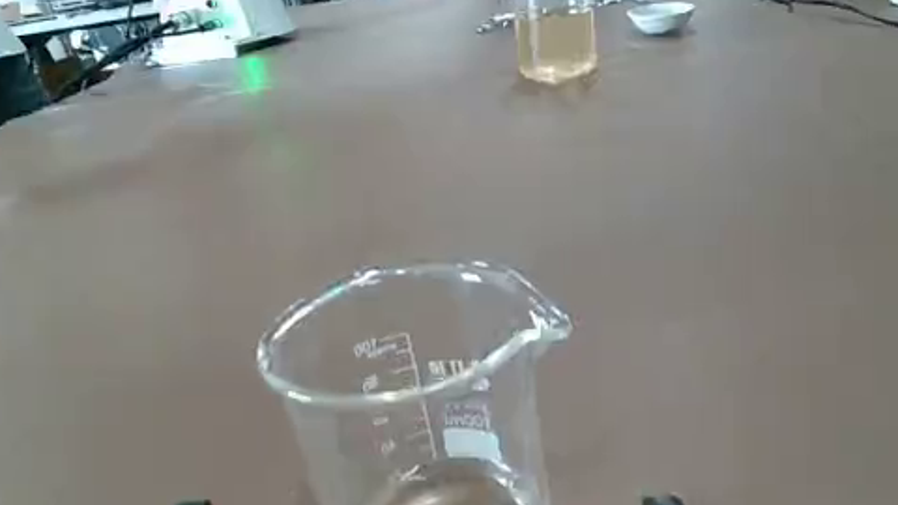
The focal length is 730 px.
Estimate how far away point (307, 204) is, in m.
0.444
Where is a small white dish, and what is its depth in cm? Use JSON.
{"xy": [657, 19], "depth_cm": 73.3}
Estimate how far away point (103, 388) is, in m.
0.283
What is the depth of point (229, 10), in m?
1.080
